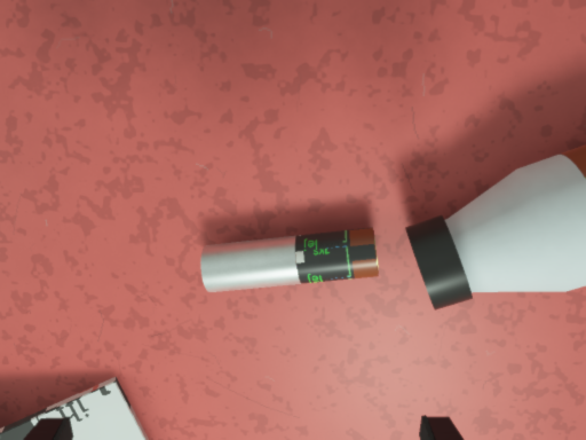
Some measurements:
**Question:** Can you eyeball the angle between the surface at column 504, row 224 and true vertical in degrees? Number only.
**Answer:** 47

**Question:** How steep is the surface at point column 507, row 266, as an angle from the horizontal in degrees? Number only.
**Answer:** 18

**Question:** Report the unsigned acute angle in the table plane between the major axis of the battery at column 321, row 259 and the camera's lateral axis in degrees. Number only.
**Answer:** 9

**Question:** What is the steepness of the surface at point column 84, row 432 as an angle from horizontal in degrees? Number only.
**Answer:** 21

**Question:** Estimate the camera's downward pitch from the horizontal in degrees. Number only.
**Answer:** 71

